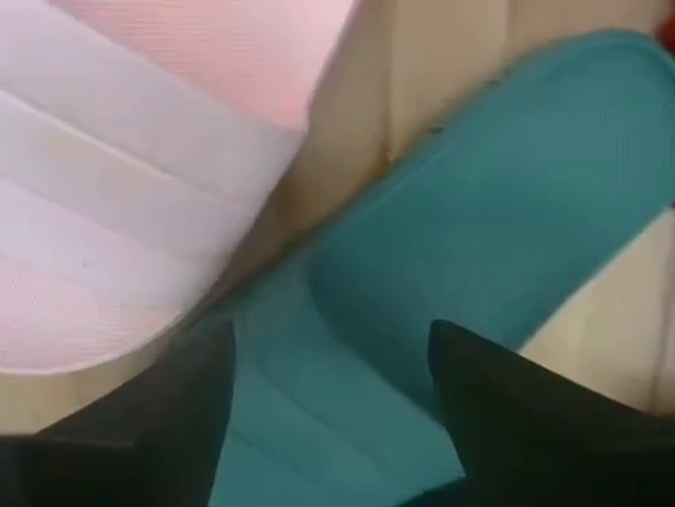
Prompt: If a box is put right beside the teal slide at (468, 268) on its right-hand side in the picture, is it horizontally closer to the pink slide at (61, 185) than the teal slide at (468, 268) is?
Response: No.

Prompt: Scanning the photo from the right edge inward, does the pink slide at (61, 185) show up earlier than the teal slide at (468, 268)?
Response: No.

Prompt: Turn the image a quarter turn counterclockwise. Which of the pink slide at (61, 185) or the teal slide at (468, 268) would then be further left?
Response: The pink slide.

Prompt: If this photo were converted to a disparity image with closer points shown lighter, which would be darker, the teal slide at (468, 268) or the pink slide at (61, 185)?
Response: The teal slide.

